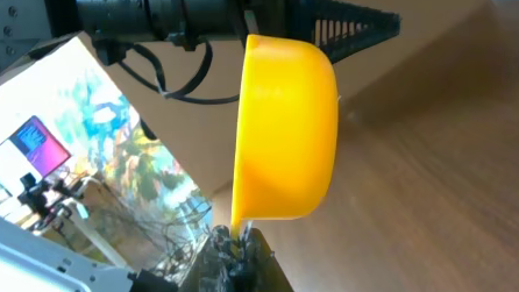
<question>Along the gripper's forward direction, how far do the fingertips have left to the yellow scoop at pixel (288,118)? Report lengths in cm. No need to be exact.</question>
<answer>2 cm</answer>
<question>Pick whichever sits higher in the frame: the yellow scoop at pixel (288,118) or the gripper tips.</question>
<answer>the yellow scoop at pixel (288,118)</answer>
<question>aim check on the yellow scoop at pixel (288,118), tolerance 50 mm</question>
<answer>yep</answer>
